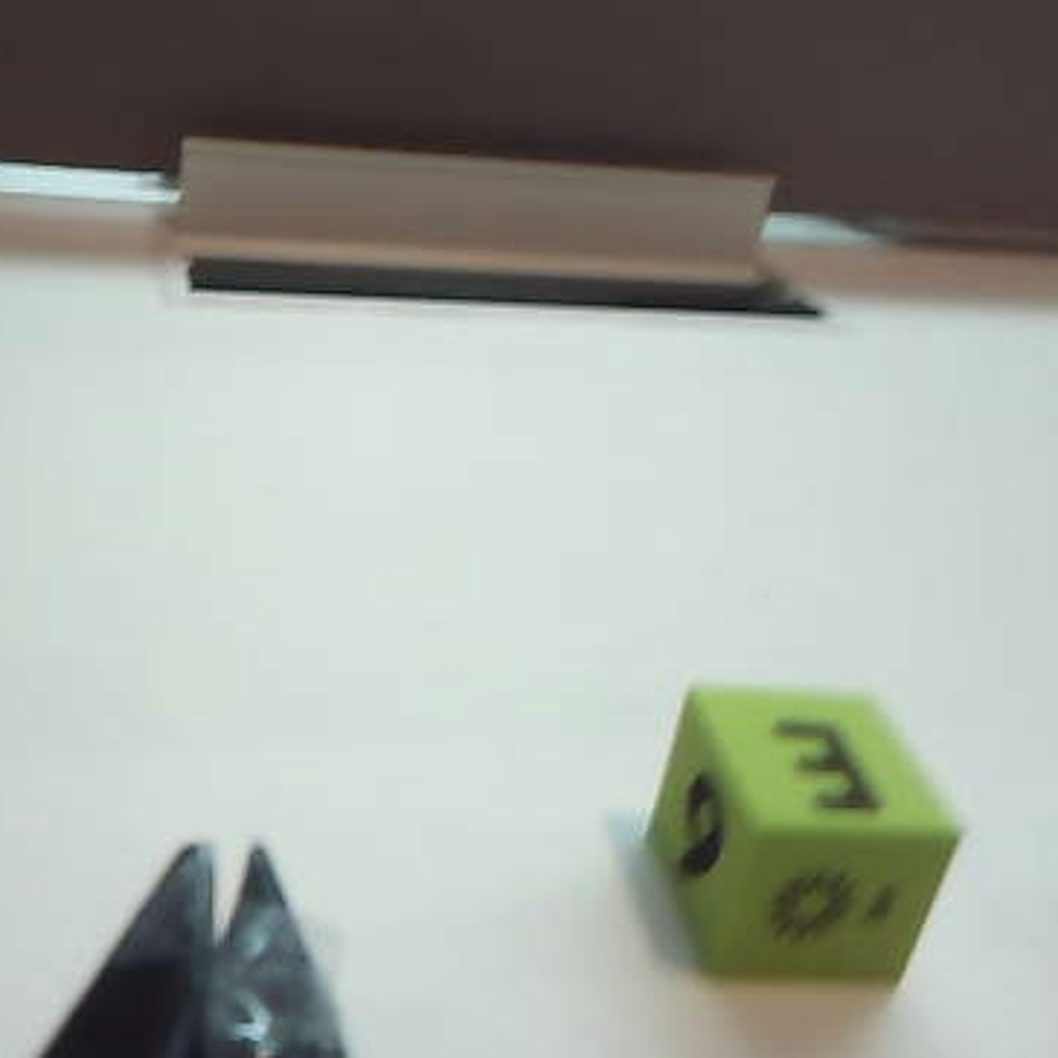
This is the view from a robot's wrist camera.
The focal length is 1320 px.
Where would you grab the green block seen at column 803, row 838, its right or left side, to pull it in toward the middle of the image?
left

Want the green block seen at column 803, row 838 closer to the image centre? Push it from which side, left or right?
right

